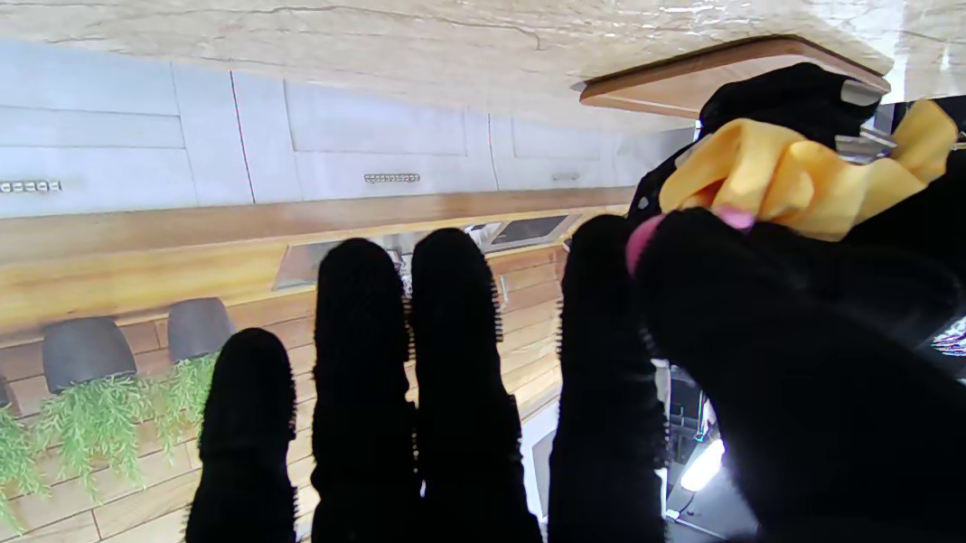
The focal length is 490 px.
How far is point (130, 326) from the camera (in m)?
0.40
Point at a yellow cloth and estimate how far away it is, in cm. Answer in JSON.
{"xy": [757, 170], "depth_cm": 14.1}
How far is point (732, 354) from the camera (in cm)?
7.0
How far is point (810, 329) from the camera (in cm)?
6.5
